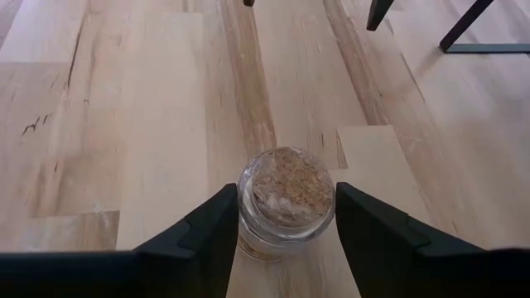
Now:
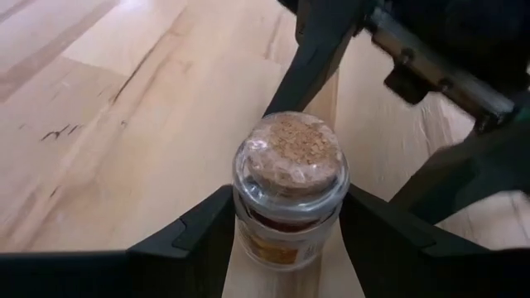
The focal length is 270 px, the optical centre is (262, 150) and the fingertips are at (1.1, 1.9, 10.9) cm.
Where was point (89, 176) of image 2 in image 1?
[77, 148]
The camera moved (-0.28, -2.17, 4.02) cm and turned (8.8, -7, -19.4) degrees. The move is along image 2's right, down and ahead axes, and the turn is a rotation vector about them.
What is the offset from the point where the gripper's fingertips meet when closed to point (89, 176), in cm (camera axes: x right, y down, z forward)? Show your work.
Same point in image 1: (77, 148)
Lens distortion: small
Corrected for the turn = (77, 148) rotated by (-8.8, 7, 19.4) degrees = (126, 136)
Parallax in y = 136 - 176 = -40 px
Pixels from centre = 136 - 150 = -14 px
Depth = (focal length × move down - pixels from centre × move ahead) / parallax = (270 × (-2.17) - (-14) × 4.02) / (-40) = (-585.9 - (-56.28)) / (-40) = -529.62 / (-40) = 13.2 cm
Right of the camera = (x - centre x) × depth / focal length = (89 - 262) × 13.2 / 270 = -8.5 cm
Down from the camera = (y - centre y) × depth / focal length = (176 - 150) × 13.2 / 270 = 1.3 cm
Offset = (right, down, depth) - fingertips = (-8.5, 1.3, 13.2) - (1.1, 1.9, 10.9) = (-9.6, -0.6, 2.3) cm
Is that point where the fingertips would close? no
